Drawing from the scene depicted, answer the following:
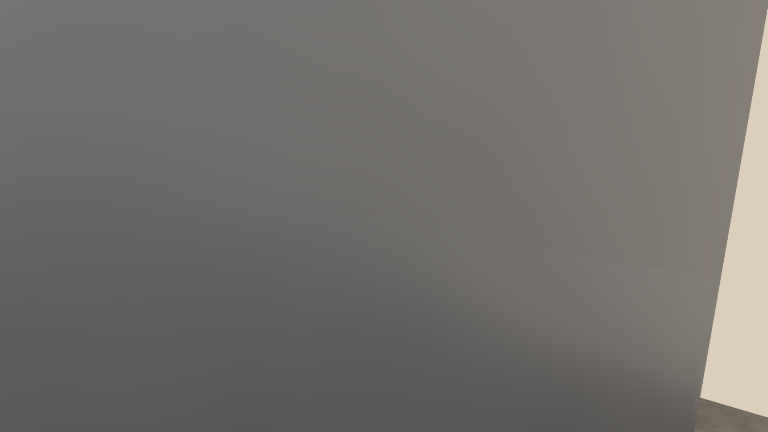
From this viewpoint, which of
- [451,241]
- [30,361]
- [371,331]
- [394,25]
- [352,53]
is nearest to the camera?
[30,361]

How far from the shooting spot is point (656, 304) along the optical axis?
1.279 m

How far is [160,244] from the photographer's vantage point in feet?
1.251

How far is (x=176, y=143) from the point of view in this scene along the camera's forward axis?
1.244 feet

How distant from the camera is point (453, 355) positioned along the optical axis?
0.675 metres

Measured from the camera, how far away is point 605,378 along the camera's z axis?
109.4 centimetres

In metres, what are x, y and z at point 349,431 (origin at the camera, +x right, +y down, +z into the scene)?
(-0.028, 0.177, 0.554)

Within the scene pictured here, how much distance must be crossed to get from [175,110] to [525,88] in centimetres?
43.3

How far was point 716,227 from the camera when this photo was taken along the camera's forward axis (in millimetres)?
1616

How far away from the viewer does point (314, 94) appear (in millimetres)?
461

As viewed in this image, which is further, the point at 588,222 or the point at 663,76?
the point at 663,76

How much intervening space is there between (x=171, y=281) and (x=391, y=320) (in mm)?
233

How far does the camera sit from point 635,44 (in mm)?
960

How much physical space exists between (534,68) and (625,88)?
29.9cm

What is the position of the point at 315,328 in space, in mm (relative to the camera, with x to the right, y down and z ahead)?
(-51, 83, 500)

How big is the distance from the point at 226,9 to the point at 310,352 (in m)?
0.249

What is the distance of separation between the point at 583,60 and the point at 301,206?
0.497 meters

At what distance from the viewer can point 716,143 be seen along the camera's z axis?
1.474m

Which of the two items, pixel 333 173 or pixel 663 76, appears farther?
pixel 663 76

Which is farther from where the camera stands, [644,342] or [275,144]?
[644,342]

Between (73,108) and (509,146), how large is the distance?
467 millimetres

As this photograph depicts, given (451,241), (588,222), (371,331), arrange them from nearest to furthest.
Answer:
(371,331) → (451,241) → (588,222)

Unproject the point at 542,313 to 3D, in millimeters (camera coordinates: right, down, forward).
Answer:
(198, 122, 841)
